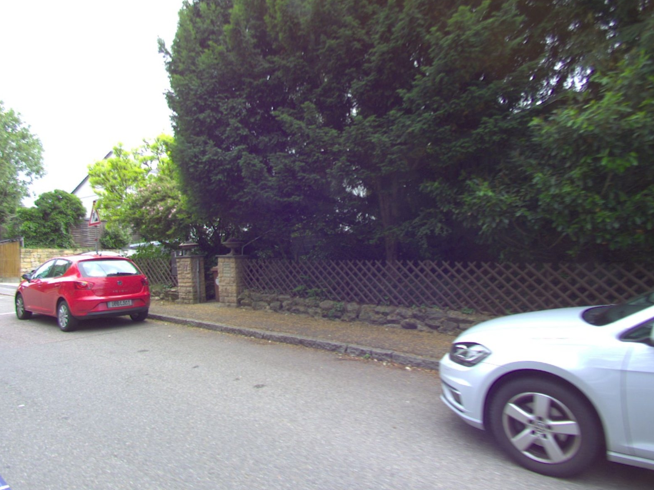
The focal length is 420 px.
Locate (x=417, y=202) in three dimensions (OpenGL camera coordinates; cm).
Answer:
(153, 70, -724)

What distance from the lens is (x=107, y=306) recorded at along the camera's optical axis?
7531 millimetres

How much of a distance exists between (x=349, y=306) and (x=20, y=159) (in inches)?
1124

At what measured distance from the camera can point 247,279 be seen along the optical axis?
9.35m

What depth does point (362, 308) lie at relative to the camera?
760 centimetres

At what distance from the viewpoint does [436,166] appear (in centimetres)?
660

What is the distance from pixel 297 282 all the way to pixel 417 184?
3038mm

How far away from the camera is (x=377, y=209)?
809cm

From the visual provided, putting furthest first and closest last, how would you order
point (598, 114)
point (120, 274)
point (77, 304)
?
point (120, 274), point (77, 304), point (598, 114)

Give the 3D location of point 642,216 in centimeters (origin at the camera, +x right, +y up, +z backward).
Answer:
(356, 32, -500)

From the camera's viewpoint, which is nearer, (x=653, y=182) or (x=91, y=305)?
(x=653, y=182)

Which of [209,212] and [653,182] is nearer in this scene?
[653,182]

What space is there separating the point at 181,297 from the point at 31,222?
1715 cm

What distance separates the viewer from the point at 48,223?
73.7 feet

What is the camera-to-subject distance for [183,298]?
10556 millimetres

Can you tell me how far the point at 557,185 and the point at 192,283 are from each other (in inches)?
324

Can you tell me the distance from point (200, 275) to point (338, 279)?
160 inches

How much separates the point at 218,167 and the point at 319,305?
3.21 meters

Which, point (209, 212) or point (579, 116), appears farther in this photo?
point (209, 212)

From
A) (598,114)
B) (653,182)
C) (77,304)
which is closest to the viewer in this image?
(598,114)

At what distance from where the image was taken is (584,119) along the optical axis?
15.3ft

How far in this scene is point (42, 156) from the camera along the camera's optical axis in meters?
25.3

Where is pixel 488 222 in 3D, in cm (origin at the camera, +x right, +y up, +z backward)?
(233, 31, -621)
